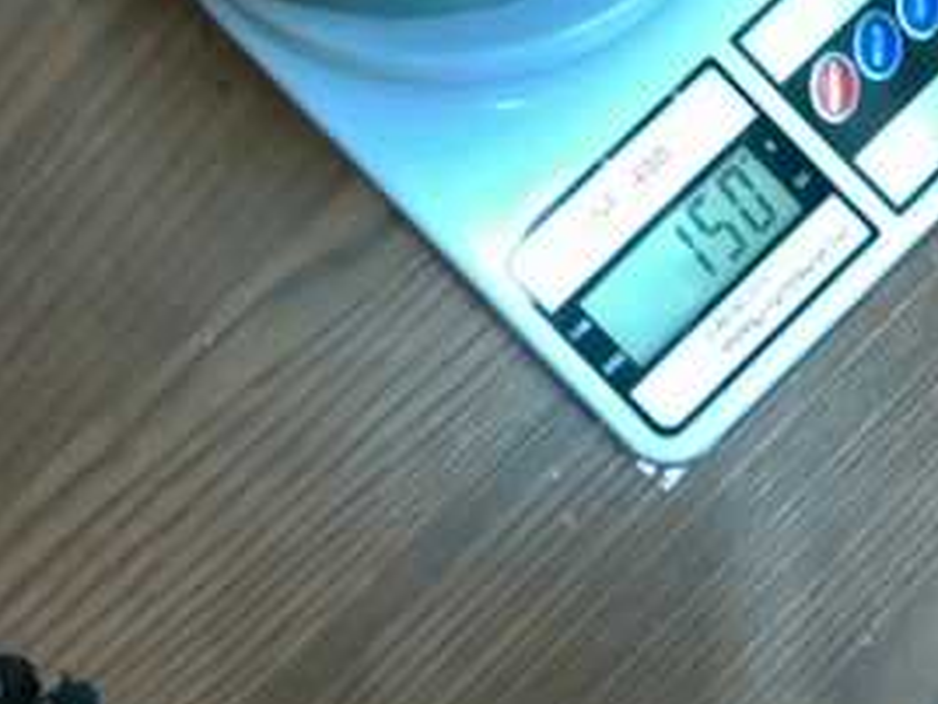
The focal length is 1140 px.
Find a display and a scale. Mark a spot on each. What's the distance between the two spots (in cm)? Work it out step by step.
Display: at (715, 232), depth: about 25.5 cm
Scale: at (673, 141), depth: about 25.5 cm
Difference in the image plane: about 2.2 cm
Depth difference = 25.5 - 25.5 = 0.0 cm
Total distance = sqrt(difference in the image plane^2 + depth difference^2) = sqrt(2.2^2 + 0.0^2) = 2.2 cm
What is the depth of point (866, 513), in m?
0.262
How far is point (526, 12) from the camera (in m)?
0.239
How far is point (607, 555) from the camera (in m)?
0.260
